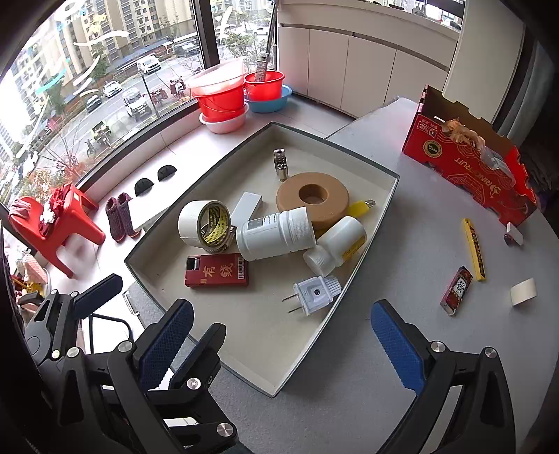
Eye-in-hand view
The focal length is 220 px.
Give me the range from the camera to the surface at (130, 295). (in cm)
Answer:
approximately 21.0 cm
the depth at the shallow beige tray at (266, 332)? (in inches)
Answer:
approximately 7.6 in
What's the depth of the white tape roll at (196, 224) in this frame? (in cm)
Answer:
approximately 18.1 cm
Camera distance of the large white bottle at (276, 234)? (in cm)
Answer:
approximately 18.8 cm
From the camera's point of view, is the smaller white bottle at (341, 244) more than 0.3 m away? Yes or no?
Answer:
no
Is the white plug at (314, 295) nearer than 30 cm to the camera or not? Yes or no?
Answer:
yes
